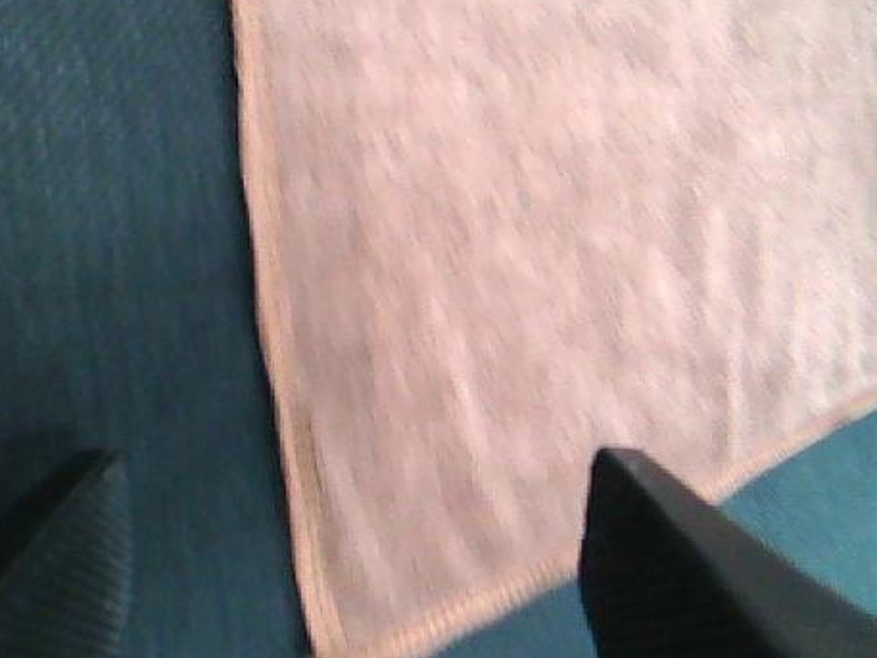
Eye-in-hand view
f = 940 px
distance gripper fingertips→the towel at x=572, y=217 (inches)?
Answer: I estimate 4.5 inches.
